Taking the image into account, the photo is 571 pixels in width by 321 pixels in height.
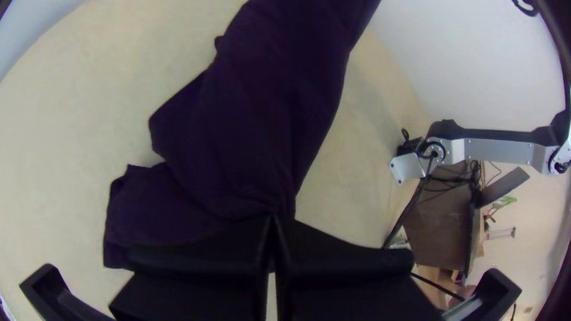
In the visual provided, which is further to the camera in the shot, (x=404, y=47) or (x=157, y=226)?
(x=404, y=47)

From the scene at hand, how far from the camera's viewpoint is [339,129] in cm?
32.3

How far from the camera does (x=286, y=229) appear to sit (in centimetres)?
7.2

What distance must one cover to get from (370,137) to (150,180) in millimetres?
361

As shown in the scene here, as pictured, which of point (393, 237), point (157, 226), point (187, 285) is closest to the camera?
point (187, 285)

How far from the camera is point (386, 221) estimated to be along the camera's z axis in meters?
0.335

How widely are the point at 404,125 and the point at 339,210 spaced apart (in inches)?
11.28

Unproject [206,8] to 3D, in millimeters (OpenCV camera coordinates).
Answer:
(-115, -280, 275)

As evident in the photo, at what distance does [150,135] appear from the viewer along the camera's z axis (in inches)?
8.62

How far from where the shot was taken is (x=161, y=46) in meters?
0.239

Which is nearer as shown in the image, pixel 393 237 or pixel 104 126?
pixel 104 126

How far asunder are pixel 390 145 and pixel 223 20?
1.300ft

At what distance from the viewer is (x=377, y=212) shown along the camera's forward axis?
32.8 centimetres

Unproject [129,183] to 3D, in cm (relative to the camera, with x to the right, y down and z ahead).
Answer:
(-16.5, 2.3, 19.8)

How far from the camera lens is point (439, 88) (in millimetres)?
434

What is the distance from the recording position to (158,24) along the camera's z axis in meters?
0.240

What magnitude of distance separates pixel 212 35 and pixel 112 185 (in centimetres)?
26.0

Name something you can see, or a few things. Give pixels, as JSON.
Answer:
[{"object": "shirt", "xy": [250, 119]}]
